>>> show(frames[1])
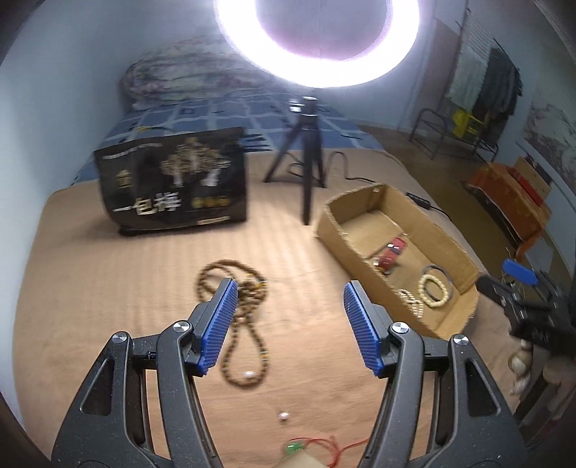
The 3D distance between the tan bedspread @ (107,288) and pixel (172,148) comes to 22.2 centimetres.
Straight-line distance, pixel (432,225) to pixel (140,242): 49.0 centimetres.
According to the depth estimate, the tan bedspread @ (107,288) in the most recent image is 23.3 centimetres from the camera.
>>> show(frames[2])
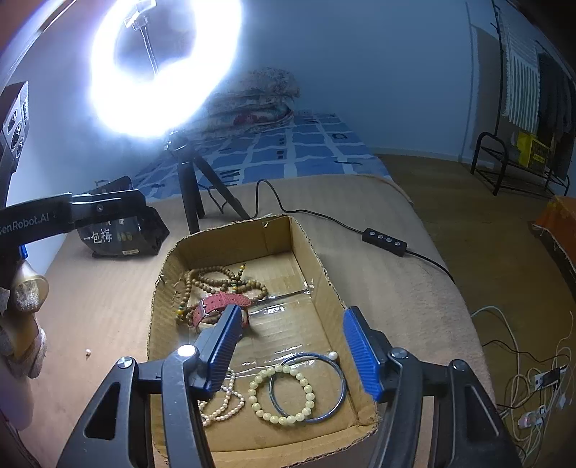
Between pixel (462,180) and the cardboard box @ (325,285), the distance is 161.0 centimetres.
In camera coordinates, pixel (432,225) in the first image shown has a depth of 33.0 centimetres.
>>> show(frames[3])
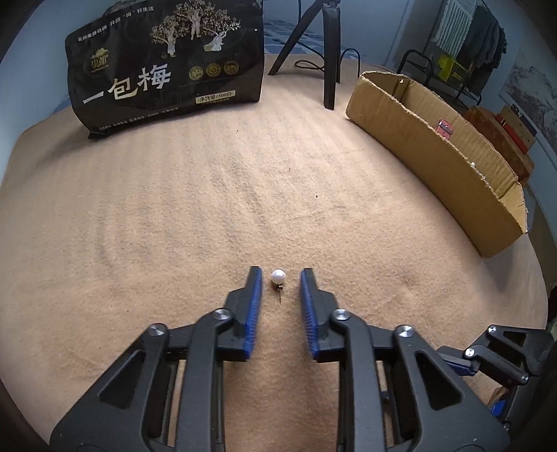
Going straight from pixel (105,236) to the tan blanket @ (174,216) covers 6.3 centimetres.
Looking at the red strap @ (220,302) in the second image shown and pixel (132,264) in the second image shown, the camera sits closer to the red strap @ (220,302) in the second image shown.
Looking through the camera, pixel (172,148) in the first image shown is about 25.5 centimetres away.
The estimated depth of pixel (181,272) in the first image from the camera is 27.9 centimetres.
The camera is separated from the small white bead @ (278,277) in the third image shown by 12.5 centimetres.
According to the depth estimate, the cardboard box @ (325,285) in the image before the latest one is 20.7 centimetres from the camera.
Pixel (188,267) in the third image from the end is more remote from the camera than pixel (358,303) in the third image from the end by 19.4 centimetres.
